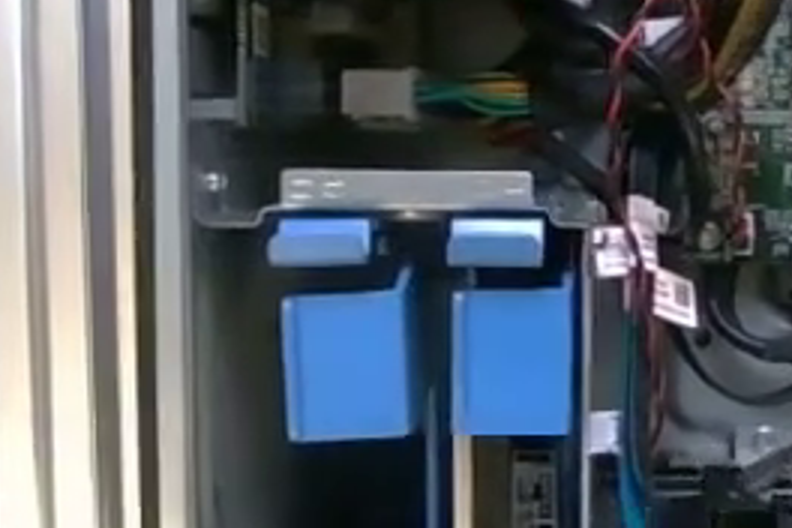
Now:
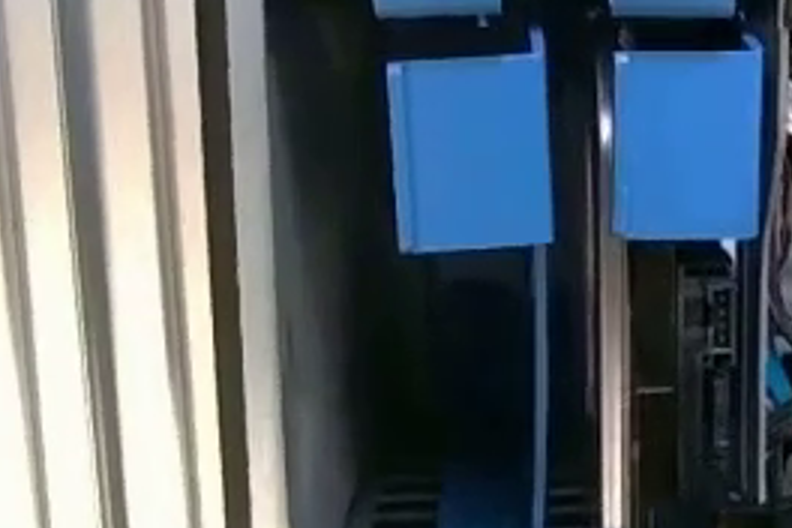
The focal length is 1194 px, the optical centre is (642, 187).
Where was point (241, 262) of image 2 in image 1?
[162, 450]
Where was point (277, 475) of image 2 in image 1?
out of view
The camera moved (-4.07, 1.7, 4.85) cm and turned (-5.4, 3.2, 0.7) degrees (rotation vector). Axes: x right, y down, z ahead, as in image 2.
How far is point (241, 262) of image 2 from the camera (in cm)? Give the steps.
In image 1: (162, 450)
Lens distortion: small
Without the rotation = (162, 450) rotated by (5.4, -3.2, -0.7) degrees = (94, 345)
Shift in x = 94 − 241 = -147 px
Pixels from centre = 94 − 642 = -548 px
Depth = (focal length × move right − pixels from centre × move ahead) ÷ shift = (1194 × (-4.07) − (-548) × 4.85) ÷ (-147) = (-4859.58 − (-2657.8)) ÷ (-147) = -2201.78 ÷ (-147) = 15.0 cm
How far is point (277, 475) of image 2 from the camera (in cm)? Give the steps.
In image 1: out of view, so can't triangulate
Depth ≈ 15.3 cm
